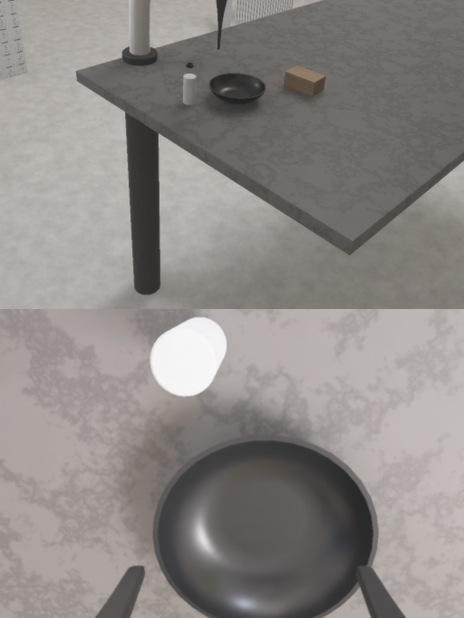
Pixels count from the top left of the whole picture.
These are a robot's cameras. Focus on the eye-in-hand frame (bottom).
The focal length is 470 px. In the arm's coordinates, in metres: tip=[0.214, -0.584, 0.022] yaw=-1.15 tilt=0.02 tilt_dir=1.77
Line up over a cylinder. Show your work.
Cylinder: at (188, 356)
Spot straight below the gripper: (254, 452)
Error right in the image ≈ -0.028 m
Error up in the image ≈ 0.062 m
Image right, in the arm's axes = (cos(yaw), sin(yaw)) = (cos(-1.15), sin(-1.15)) = (0.408, -0.913)
Image up, in the arm's axes = (-sin(yaw), cos(yaw)) = (0.913, 0.408)
Move = error right × image right + error up × image up = -0.028 × (0.408, -0.913) + 0.062 × (0.913, 0.408) = (0.045, 0.051) m
Goal = tip + move = (0.214, -0.584) + (0.045, 0.051) = (0.259, -0.533) m
Distance to move = √(0.045² + 0.051²) = 0.068 m
Lined up already (within 0.02 m)? 0.068 ≥ 0.02, so no
